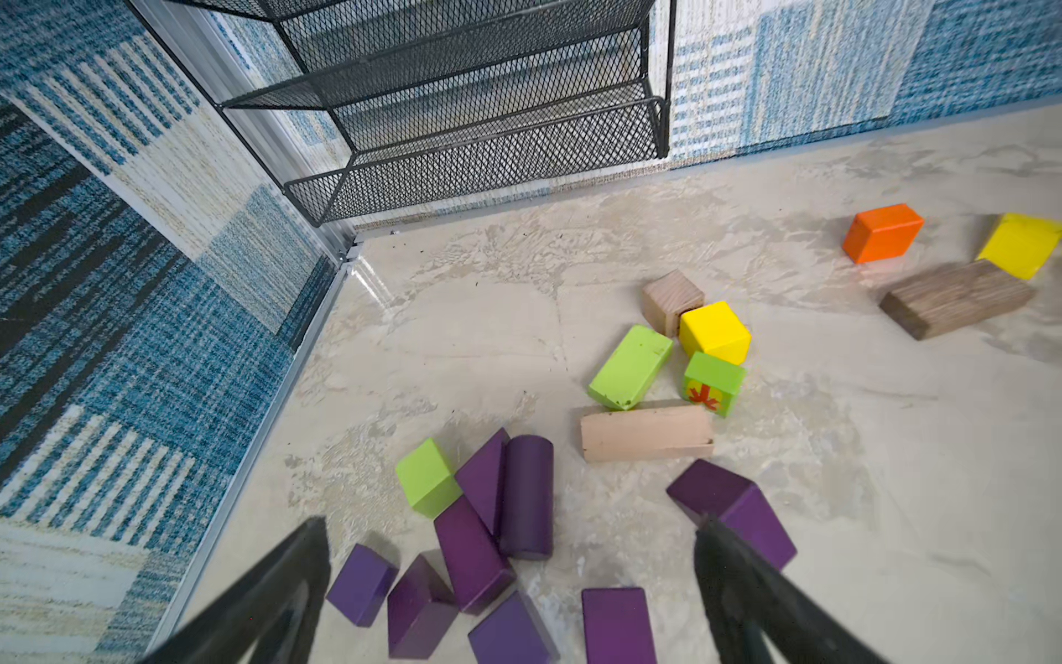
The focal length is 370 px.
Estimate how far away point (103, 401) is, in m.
0.285
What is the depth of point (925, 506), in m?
0.182
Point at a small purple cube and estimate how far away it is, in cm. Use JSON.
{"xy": [617, 628], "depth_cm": 16.4}
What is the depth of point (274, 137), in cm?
42.3
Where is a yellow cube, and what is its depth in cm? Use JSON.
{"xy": [713, 333], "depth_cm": 23.3}
